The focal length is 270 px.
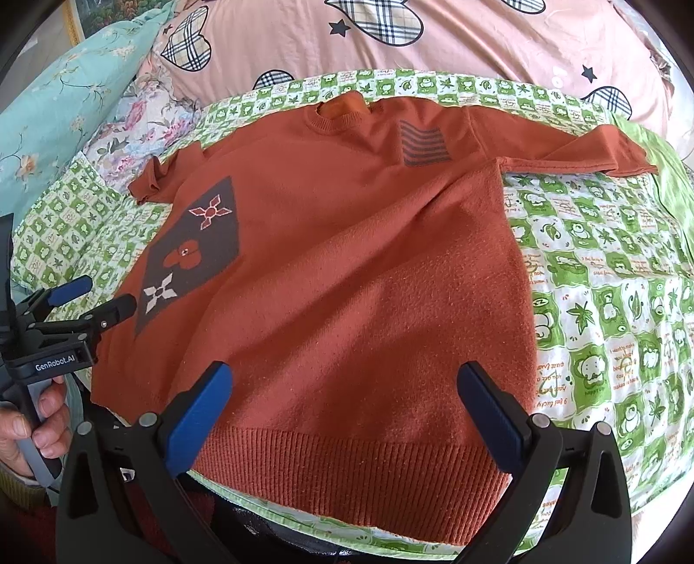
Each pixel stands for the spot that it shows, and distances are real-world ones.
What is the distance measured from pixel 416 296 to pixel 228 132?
1.748ft

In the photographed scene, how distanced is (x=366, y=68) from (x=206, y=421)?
63.3 centimetres

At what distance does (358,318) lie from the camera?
193 mm

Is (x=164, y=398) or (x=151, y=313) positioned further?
(x=151, y=313)

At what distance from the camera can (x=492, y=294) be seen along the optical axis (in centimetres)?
16.8

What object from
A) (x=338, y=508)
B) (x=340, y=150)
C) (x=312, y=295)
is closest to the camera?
(x=338, y=508)

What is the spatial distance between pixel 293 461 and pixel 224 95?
0.801 m

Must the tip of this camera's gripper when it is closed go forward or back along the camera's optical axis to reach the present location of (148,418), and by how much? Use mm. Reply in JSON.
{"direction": "back", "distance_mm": 68}

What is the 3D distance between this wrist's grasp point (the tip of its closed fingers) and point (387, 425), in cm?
5.7

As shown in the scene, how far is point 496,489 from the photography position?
0.099 meters

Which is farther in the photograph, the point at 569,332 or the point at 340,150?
the point at 340,150

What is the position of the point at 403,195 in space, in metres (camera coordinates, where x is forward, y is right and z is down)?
(0.269, 0.062, -0.097)

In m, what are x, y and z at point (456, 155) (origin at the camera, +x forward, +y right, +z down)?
(0.299, 0.148, -0.172)

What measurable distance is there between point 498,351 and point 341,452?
0.391 feet

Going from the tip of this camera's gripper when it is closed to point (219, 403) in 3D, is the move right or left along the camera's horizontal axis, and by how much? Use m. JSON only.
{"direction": "left", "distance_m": 0.051}

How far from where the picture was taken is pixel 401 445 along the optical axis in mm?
134

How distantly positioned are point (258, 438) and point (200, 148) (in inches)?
21.08

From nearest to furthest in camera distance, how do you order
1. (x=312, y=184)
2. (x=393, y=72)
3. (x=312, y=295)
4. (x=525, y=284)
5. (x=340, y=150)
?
(x=525, y=284)
(x=312, y=295)
(x=312, y=184)
(x=340, y=150)
(x=393, y=72)

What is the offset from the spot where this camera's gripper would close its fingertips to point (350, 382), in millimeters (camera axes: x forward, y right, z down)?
(43, 3, 29)

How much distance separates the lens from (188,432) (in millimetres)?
66

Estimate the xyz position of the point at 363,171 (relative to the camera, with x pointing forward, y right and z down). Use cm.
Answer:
(31.0, 2.4, -14.2)

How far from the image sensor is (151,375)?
0.193 meters

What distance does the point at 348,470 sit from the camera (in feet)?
0.449

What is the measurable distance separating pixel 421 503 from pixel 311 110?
54.0 centimetres

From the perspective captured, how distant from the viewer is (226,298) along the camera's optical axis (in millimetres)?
209

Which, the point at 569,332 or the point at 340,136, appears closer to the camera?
the point at 569,332

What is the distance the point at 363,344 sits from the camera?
7.32 inches
